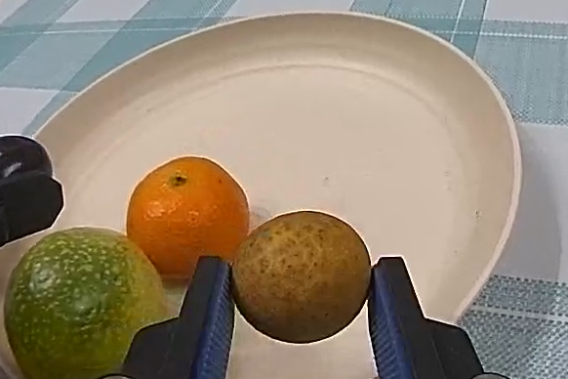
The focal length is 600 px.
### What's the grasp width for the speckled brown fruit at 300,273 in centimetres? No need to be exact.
3

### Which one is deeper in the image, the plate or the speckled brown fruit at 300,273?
plate

